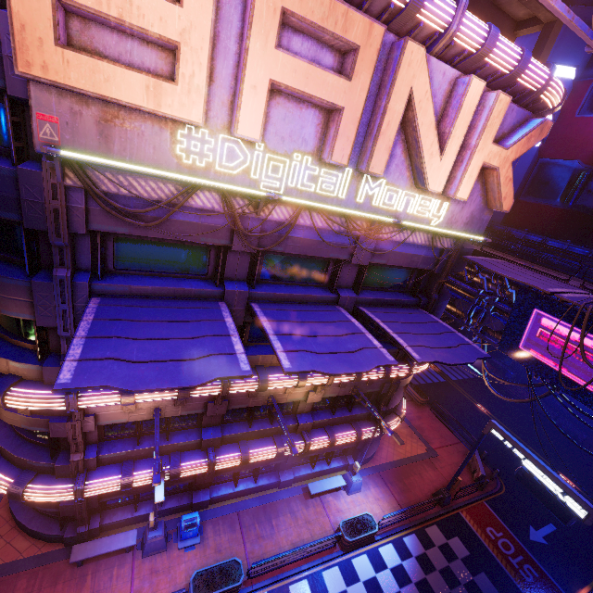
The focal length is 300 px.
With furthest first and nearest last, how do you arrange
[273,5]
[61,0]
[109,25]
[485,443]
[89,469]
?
[485,443] → [89,469] → [273,5] → [109,25] → [61,0]

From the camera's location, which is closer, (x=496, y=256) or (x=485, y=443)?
(x=496, y=256)

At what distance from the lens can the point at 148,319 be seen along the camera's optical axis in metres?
8.59

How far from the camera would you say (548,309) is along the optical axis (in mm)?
14766

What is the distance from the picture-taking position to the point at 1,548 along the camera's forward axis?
42.2 ft

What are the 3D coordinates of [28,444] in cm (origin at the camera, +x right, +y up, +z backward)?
(-1060, -584, -1172)

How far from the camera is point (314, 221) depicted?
10.7 meters

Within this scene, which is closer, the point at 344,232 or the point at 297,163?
the point at 297,163

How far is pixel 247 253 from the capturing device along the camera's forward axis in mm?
10023

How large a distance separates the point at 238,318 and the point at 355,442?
12992 millimetres

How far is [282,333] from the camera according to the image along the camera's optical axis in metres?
9.62

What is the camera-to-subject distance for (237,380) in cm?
1212

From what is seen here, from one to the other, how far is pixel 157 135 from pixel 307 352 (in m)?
6.96

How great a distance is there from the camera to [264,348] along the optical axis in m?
13.2

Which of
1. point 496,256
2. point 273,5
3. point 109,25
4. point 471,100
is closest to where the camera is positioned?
point 109,25

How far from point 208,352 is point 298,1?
333 inches

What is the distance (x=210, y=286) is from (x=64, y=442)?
852cm

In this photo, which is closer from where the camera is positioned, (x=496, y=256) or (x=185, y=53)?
(x=185, y=53)

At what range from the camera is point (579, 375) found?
1416 centimetres

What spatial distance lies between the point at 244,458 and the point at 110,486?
5.48 m

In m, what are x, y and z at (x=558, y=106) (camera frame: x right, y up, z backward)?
(10.96, 7.97, -12.41)

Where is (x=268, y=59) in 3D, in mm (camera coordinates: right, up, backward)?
(-648, 5430, -6801)

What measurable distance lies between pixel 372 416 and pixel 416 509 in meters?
6.93
